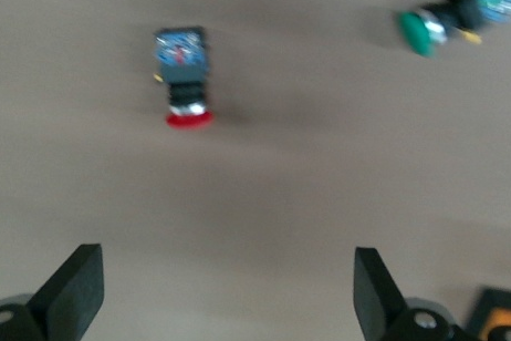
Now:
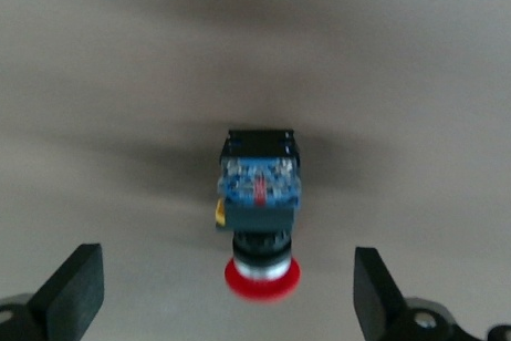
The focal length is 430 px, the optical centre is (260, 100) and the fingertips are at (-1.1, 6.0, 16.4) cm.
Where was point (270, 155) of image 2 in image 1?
[183, 33]
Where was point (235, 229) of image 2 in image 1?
[166, 81]
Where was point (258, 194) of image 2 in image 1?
[178, 57]
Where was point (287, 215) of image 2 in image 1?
[197, 70]
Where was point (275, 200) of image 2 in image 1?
[189, 60]
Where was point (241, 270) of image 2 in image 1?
[174, 111]
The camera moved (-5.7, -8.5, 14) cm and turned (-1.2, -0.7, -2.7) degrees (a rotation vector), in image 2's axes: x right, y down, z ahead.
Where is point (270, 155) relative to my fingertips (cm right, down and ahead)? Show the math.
Same point in image 1: (183, 33)
Lens distortion: small
Without the rotation = (183, 33) rotated by (1.2, 0.7, 2.7) degrees = (192, 20)
Shift in y = 20 − 155 = -135 px
Pixels from centre = 20 − 100 = -80 px
Depth = (focal length × move down − pixels from centre × move ahead) ÷ shift = (430 × (-8.5) − (-80) × 14) ÷ (-135) = (-3655 − (-1120)) ÷ (-135) = -2535 ÷ (-135) = 18.8 cm
Right of the camera = (x − centre x) × depth ÷ focal length = (270 − 260) × 18.8 ÷ 430 = 0.4 cm
Down from the camera = (y − centre y) × depth ÷ focal length = (155 − 100) × 18.8 ÷ 430 = 2.4 cm
Offset = (right, down, depth) − fingertips = (0.4, 2.4, 18.8) − (-1.1, 6.0, 16.4) = (1.5, -3.6, 2.4) cm
If I closed now, would that point be between the fingertips? no
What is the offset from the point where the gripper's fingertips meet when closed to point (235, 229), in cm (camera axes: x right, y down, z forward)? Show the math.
Same point in image 1: (166, 81)
Lens distortion: small
Without the rotation = (166, 81) rotated by (1.2, 0.7, 2.7) degrees = (173, 68)
Shift in y = 68 − 229 = -161 px
Pixels from centre = 68 − 100 = -32 px
Depth = (focal length × move down − pixels from centre × move ahead) ÷ shift = (430 × (-8.5) − (-32) × 14) ÷ (-161) = (-3655 − (-448)) ÷ (-161) = -3207 ÷ (-161) = 19.9 cm
Right of the camera = (x − centre x) × depth ÷ focal length = (235 − 260) × 19.9 ÷ 430 = -1.2 cm
Down from the camera = (y − centre y) × depth ÷ focal length = (229 − 100) × 19.9 ÷ 430 = 6.0 cm
Offset = (right, down, depth) − fingertips = (-1.2, 6.0, 19.9) − (-1.1, 6.0, 16.4) = (-0.1, 0.0, 3.5) cm
If I closed now, would that point be between the fingertips? no
